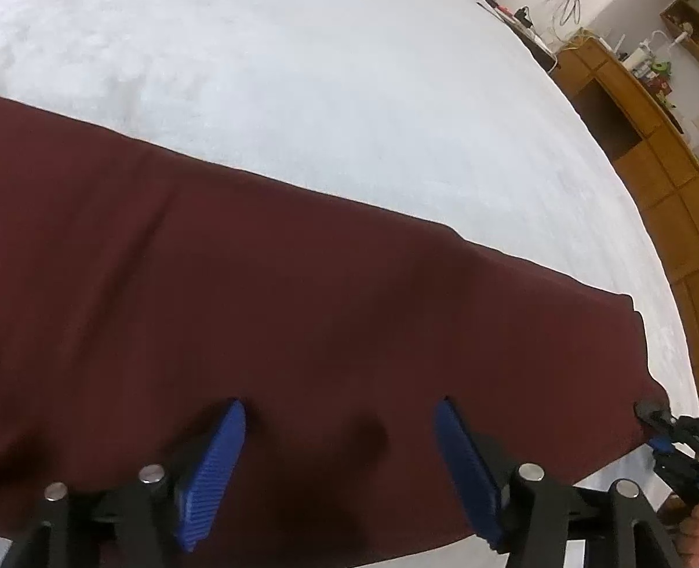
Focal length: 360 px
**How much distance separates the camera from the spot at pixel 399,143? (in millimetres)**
284 millimetres

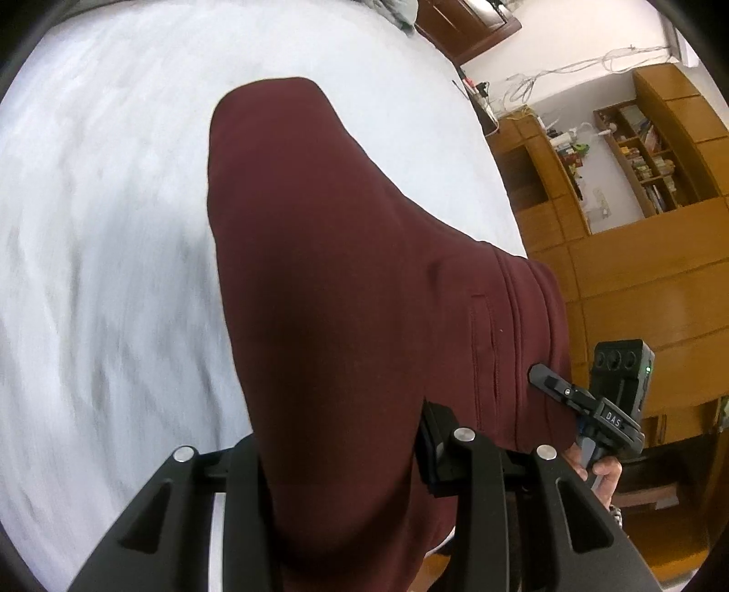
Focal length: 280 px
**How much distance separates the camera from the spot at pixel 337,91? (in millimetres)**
358 millimetres

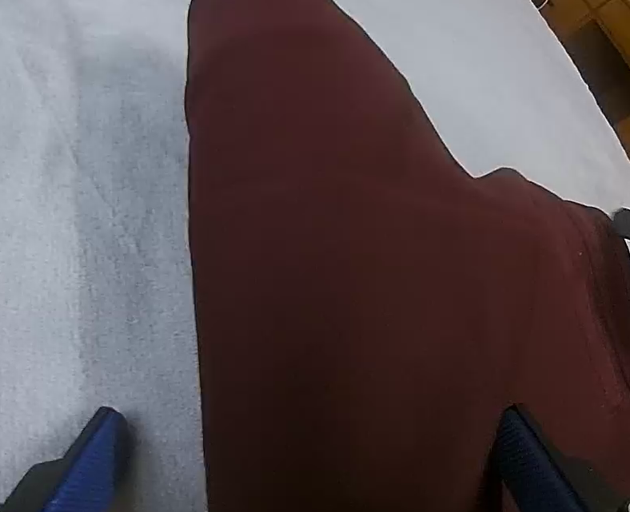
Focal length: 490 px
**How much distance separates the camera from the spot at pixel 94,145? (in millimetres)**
166 millimetres

